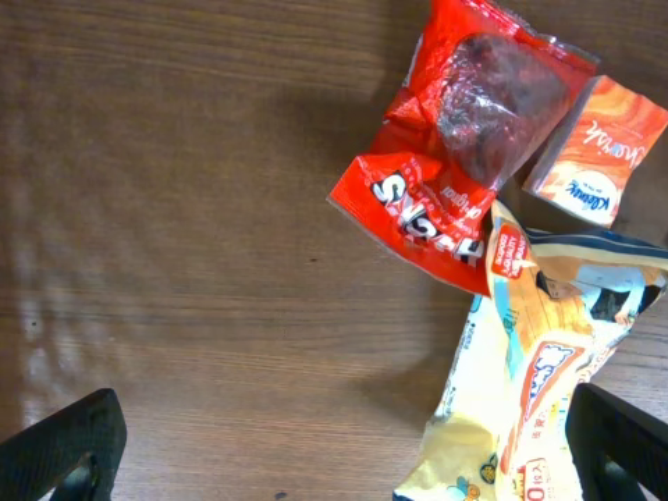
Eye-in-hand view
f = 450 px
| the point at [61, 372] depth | 0.31m |
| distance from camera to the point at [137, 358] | 0.31m |
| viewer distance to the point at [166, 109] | 0.28m |
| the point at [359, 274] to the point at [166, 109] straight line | 0.16m |
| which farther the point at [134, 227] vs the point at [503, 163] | the point at [134, 227] |
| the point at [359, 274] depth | 0.30m |
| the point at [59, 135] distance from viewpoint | 0.28m |
